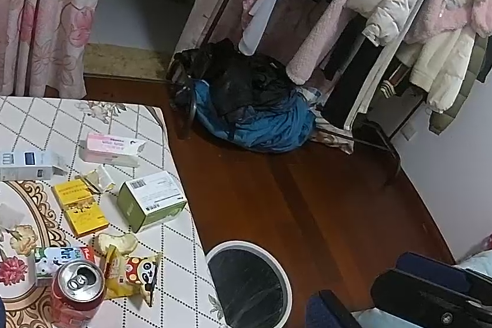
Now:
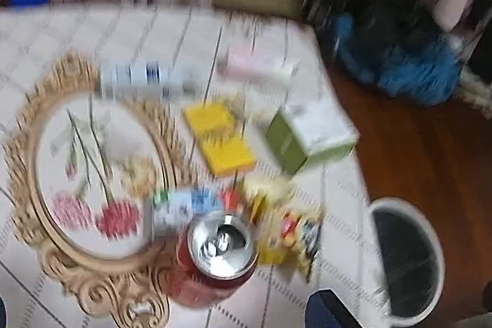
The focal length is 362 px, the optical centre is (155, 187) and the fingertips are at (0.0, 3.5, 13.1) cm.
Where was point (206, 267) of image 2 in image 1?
[71, 295]
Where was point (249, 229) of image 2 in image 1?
[101, 270]
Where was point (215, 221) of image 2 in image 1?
[76, 265]
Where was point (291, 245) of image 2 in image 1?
[134, 281]
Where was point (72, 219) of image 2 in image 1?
out of view
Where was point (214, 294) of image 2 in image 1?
[81, 316]
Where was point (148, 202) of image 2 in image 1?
[31, 258]
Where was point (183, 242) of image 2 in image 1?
[55, 281]
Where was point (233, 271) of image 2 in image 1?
[89, 297]
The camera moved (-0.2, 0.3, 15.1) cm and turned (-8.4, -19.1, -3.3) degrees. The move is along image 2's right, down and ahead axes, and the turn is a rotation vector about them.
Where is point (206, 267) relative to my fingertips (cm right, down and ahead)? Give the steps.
In image 1: (71, 295)
Lens distortion: too large to triangulate
Depth by eye ≈ 24.7 cm
Right of the camera ≈ 3.6 cm
Down from the camera ≈ 5.6 cm
From the fingertips = (right, down, depth) - fingertips = (3.6, 5.6, 24.7) - (0.0, 3.5, 13.1) = (3.6, 2.1, 11.6) cm
Between the fingers? no
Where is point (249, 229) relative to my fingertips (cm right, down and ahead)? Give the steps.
In image 1: (101, 270)
Lens distortion: too large to triangulate
Depth by eye ≈ 26.2 cm
Right of the camera ≈ 7.0 cm
Down from the camera ≈ 3.2 cm
From the fingertips = (right, down, depth) - fingertips = (7.0, 3.2, 26.2) - (0.0, 3.5, 13.1) = (7.0, -0.3, 13.1) cm
Between the fingers? no
